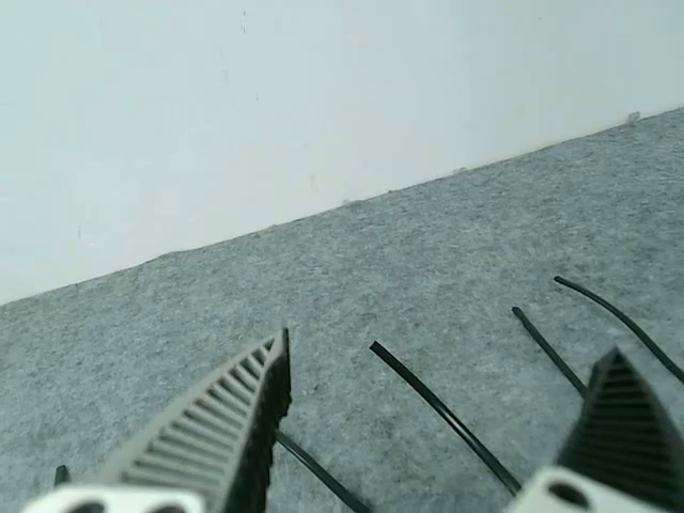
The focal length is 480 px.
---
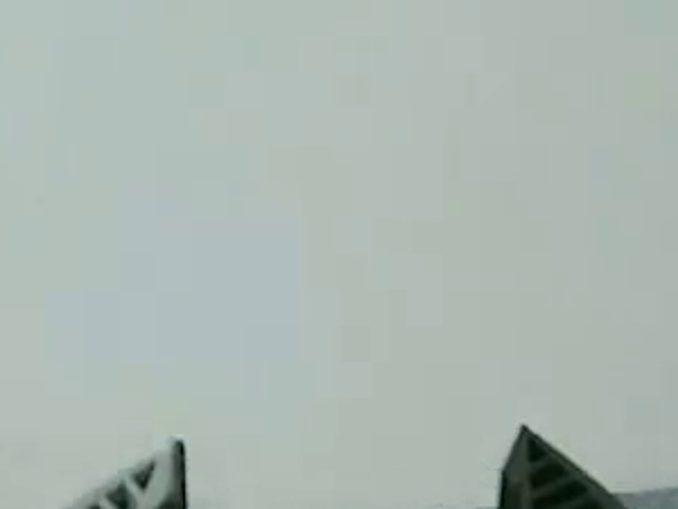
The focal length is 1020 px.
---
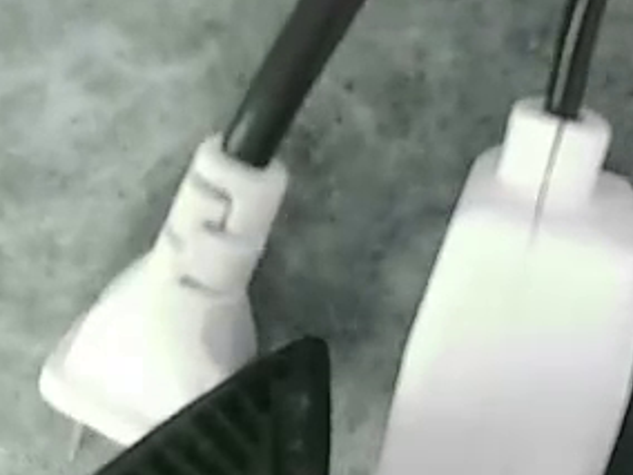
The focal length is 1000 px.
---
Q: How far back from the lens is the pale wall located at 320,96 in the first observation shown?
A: 426 mm
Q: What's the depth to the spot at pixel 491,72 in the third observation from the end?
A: 444 mm
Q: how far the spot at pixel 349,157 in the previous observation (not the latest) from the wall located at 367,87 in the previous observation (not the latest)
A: 32 mm
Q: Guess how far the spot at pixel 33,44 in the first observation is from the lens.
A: 364 mm
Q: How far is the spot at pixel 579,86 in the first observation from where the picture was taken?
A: 468 mm
